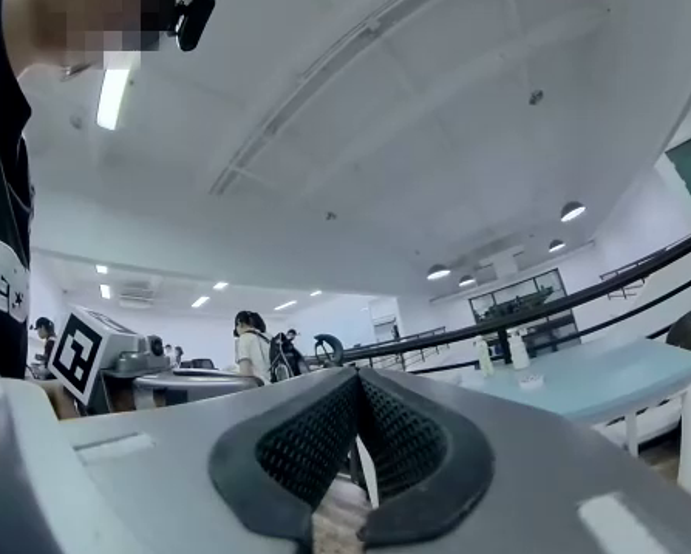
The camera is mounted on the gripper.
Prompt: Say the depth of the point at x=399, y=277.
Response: 6.33 metres.

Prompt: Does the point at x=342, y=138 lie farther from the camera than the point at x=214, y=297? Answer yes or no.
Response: No.

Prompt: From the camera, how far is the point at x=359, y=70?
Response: 1.94 metres.

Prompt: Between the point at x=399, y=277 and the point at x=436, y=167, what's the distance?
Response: 3.31 metres.

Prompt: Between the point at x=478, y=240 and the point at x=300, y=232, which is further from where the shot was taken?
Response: The point at x=478, y=240.

